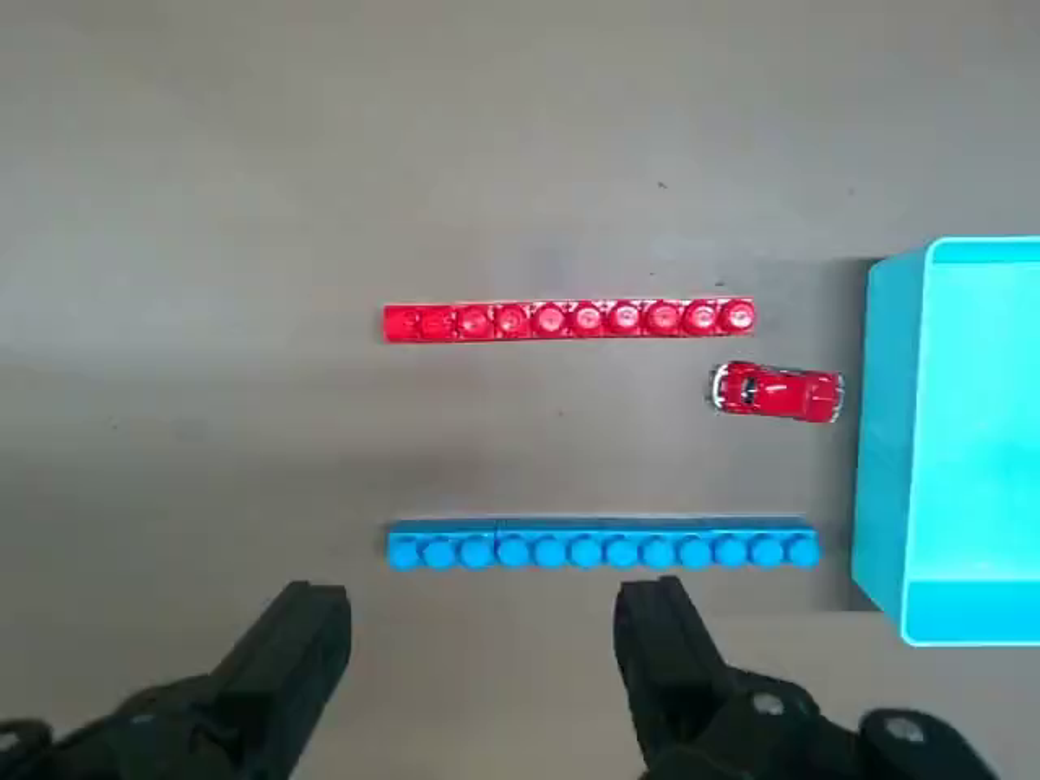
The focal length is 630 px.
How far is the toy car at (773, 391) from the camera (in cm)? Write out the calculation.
Physical size ≈ 11.2 cm
Endpoints: (710, 384), (842, 400)
Apparent size = √((842 − 710)² + (400 − 384)²) = 133 px
Distance from the camera = focal length × physical size / apparent size = 630 × 11.2 / 133 = 53.1 cm
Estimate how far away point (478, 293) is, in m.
0.56
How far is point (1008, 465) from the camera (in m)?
0.58
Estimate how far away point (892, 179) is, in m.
0.55
